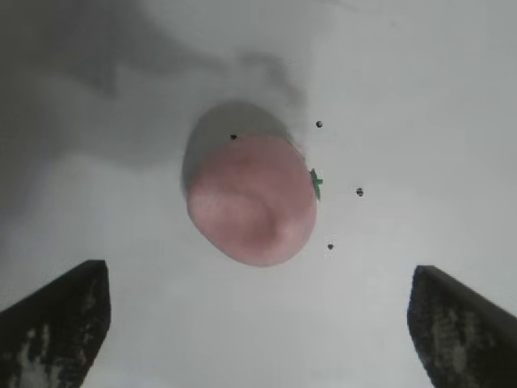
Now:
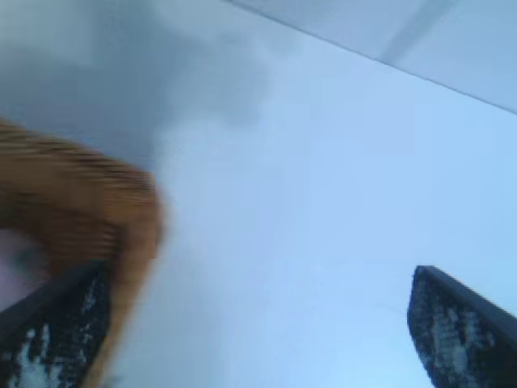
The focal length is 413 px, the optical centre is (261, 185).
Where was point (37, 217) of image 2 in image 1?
out of view
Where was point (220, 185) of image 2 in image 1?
out of view
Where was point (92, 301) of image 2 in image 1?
on the gripper
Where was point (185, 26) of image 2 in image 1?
out of view
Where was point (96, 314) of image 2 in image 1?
on the gripper
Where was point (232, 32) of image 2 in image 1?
out of view
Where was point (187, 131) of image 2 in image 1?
out of view
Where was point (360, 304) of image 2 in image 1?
out of view
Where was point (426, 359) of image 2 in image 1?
on the gripper
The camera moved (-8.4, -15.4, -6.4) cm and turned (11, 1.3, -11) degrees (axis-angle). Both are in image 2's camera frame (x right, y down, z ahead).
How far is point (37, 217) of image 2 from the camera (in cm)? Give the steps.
Match in image 1: out of view, so can't triangulate
Depth by eye: about 29.0 cm
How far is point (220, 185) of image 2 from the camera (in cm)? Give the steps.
Match in image 1: out of view, so can't triangulate
Depth by eye: about 31.2 cm
